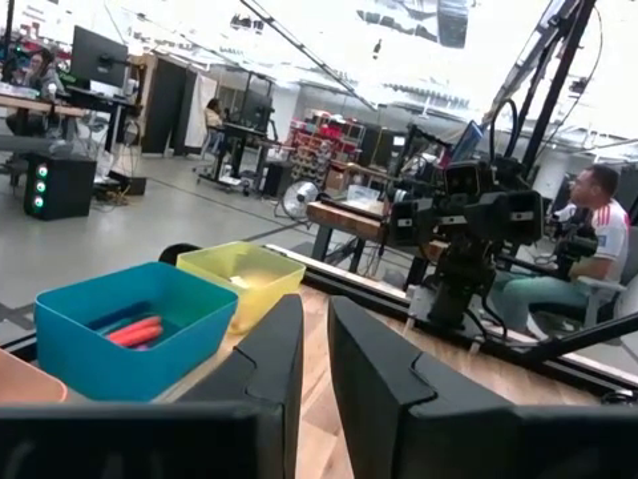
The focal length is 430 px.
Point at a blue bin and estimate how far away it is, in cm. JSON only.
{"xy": [113, 373], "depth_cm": 35.3}
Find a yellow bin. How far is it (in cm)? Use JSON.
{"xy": [237, 265], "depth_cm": 72.6}
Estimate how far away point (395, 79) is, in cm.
467.3
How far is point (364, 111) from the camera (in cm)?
490.7
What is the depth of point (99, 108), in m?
4.056
